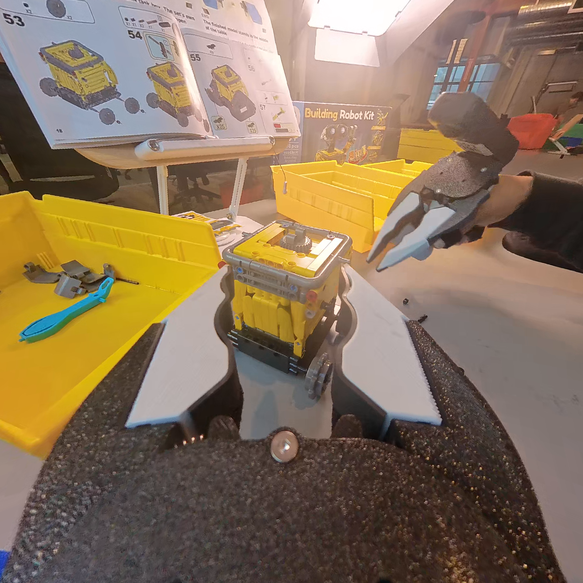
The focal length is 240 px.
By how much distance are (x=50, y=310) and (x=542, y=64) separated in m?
7.356

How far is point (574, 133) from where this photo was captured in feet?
8.325

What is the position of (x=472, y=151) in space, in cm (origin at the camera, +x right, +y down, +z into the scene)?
(20.3, -15.7, 27.4)

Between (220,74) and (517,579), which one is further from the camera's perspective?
(220,74)

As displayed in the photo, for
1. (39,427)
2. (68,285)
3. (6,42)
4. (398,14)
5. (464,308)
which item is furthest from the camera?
(398,14)

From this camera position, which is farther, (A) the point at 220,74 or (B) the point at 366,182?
(B) the point at 366,182

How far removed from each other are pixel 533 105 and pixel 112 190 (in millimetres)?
5350

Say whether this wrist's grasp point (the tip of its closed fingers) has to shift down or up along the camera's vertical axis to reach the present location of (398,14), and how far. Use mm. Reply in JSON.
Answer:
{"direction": "up", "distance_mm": 627}

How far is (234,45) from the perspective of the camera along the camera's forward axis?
0.360m

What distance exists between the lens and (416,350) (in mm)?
80

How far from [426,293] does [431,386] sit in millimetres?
325

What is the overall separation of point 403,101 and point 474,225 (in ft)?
1.940

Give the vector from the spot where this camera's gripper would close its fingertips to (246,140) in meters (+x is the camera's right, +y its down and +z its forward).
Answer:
(-0.067, -0.209, 0.210)

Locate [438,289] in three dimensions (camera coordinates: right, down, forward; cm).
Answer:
(21.9, -0.3, 36.3)

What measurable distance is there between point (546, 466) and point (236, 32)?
1.997 feet

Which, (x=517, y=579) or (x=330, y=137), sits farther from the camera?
(x=330, y=137)

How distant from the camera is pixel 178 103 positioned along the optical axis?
294 mm

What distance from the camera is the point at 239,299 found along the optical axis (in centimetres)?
21.9

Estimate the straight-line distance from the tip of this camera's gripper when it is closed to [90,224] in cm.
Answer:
30.8

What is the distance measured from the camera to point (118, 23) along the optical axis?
257 millimetres

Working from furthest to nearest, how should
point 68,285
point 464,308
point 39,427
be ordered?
point 464,308
point 68,285
point 39,427

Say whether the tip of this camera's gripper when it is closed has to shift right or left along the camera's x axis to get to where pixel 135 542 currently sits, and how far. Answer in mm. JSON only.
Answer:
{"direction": "left", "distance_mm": 25}

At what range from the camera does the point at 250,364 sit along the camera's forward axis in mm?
244

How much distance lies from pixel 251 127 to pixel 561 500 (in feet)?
1.675

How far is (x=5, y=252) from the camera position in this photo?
1.021 feet

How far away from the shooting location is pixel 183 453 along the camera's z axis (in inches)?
1.99

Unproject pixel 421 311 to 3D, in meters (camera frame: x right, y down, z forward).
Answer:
(0.170, 0.026, 0.320)
